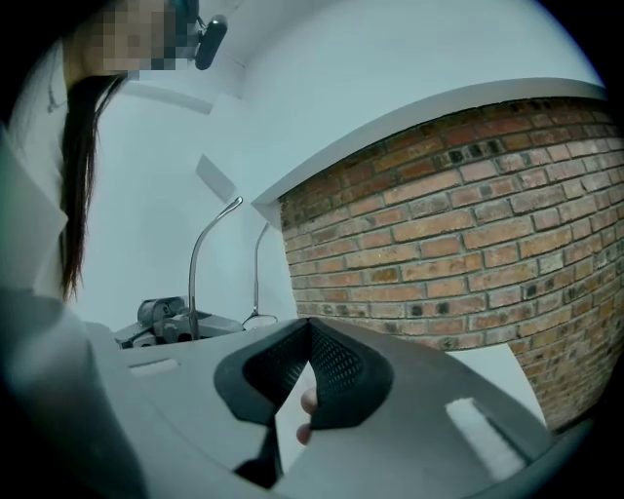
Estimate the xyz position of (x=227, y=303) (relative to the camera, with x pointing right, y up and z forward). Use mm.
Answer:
(-330, -222, 509)

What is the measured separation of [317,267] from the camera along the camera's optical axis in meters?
0.61

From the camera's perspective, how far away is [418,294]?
38.0 centimetres

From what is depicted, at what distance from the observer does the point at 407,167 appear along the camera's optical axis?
0.40 m

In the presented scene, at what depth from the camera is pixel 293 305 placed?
2.275ft

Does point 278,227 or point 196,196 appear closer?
point 196,196

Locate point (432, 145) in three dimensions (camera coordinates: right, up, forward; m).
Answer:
(0.398, 0.335, 0.344)

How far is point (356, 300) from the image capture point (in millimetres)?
500

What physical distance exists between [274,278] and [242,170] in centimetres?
52.9

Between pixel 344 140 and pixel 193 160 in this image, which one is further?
pixel 193 160

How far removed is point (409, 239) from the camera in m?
0.40

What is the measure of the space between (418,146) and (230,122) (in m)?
0.82

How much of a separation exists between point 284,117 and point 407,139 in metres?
0.46

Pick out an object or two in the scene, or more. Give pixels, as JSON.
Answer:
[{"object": "glasses", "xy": [193, 268]}]

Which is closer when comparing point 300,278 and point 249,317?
point 249,317

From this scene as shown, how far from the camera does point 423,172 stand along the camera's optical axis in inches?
14.60

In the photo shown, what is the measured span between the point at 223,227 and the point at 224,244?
0.240ft

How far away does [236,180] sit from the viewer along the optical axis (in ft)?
2.05
